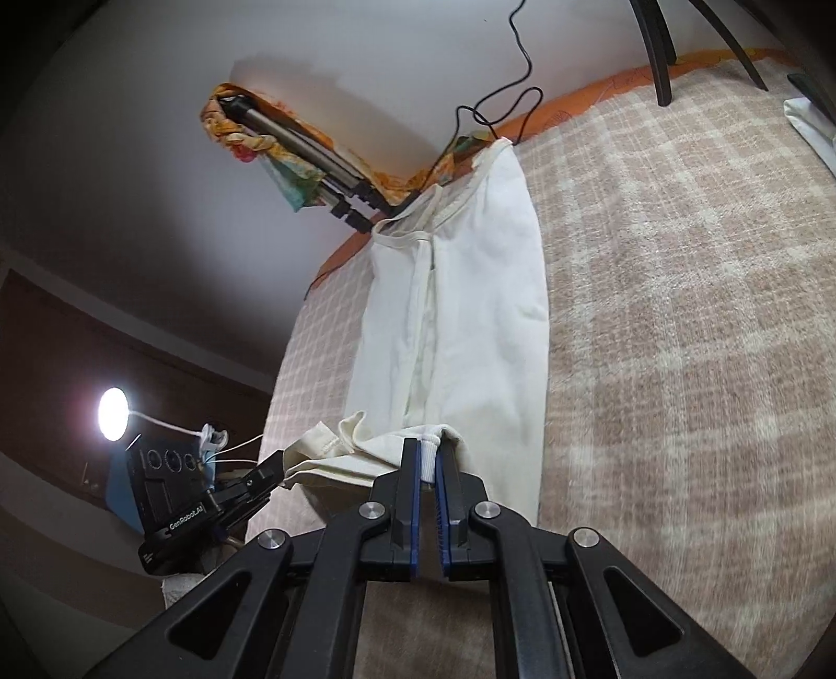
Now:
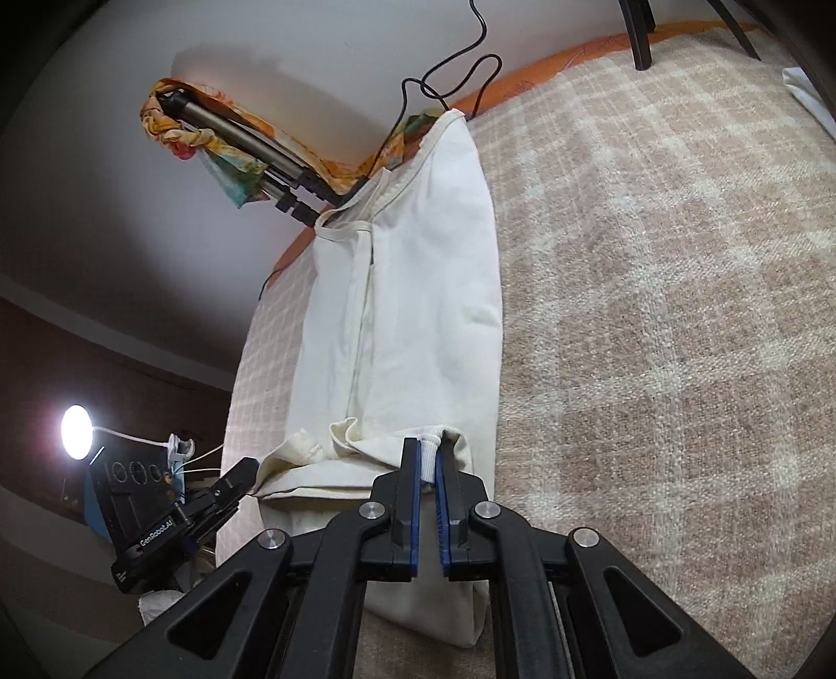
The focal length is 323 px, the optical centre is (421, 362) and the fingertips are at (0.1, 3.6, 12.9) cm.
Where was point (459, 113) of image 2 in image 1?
[507, 141]
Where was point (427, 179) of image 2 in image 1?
[482, 199]
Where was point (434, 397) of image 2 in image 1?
[494, 375]
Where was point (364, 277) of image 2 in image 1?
[425, 280]
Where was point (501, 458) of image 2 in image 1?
[549, 420]
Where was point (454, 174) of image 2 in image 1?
[505, 196]
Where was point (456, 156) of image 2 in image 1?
[507, 180]
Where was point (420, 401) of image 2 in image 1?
[481, 379]
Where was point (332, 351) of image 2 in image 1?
[394, 342]
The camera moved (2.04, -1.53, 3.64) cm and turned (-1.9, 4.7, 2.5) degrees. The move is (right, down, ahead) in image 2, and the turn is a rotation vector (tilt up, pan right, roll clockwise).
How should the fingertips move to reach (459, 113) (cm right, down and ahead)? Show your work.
Same point in image 1: (507, 141)
Lens distortion: too large to triangulate
Depth ≈ 19.0 cm
Right of the camera ≈ 2.9 cm
Down from the camera ≈ -19.0 cm
From the fingertips = (right, down, depth) - fingertips = (2.9, -19.0, 19.0) - (0.1, 3.6, 12.9) = (2.8, -22.6, 6.1) cm
Between the fingers? no
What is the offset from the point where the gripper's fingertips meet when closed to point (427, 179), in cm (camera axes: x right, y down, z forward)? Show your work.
Same point in image 1: (482, 199)
Lens distortion: too large to triangulate
Depth ≈ 19.6 cm
Right of the camera ≈ 0.4 cm
Down from the camera ≈ -12.6 cm
From the fingertips = (right, down, depth) - fingertips = (0.4, -12.6, 19.6) - (0.1, 3.6, 12.9) = (0.3, -16.2, 6.7) cm
Between the fingers? no
